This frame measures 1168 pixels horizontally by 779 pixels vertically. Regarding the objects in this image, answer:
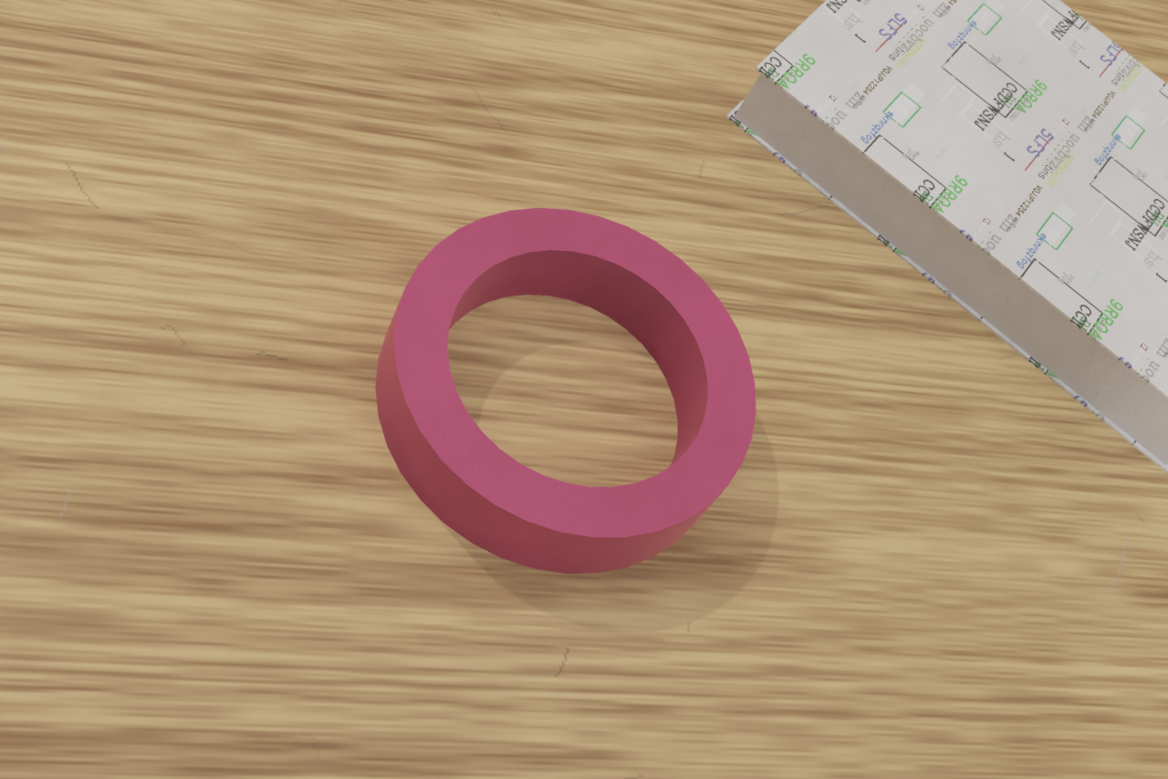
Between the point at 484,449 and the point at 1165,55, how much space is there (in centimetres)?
36.4

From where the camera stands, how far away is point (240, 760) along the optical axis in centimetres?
40.0

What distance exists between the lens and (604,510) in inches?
17.26

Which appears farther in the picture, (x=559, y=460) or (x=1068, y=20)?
(x=1068, y=20)

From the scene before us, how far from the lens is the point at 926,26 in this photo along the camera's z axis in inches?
22.56

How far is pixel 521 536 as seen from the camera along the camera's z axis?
437 millimetres

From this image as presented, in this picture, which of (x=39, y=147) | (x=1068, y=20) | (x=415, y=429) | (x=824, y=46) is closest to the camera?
(x=415, y=429)

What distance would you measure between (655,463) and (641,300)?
49mm

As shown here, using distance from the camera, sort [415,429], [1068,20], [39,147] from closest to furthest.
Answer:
[415,429] → [39,147] → [1068,20]

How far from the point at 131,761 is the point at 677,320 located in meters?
0.194

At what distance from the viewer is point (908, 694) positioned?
468mm

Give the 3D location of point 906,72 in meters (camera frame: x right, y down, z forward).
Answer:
(0.109, -0.107, 0.558)

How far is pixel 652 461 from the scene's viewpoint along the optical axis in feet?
1.575

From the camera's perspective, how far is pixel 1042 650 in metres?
0.490

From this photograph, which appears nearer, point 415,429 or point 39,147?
point 415,429

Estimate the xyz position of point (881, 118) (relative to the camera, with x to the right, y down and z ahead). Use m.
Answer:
(0.098, -0.089, 0.543)

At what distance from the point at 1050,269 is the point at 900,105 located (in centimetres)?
7.4

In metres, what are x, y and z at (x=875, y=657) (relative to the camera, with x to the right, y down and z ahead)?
(0.083, 0.076, 0.471)

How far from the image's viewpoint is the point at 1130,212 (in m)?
0.559

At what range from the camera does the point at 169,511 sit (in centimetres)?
42.6

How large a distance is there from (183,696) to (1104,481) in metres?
0.297

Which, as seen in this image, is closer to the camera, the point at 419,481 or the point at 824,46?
the point at 419,481
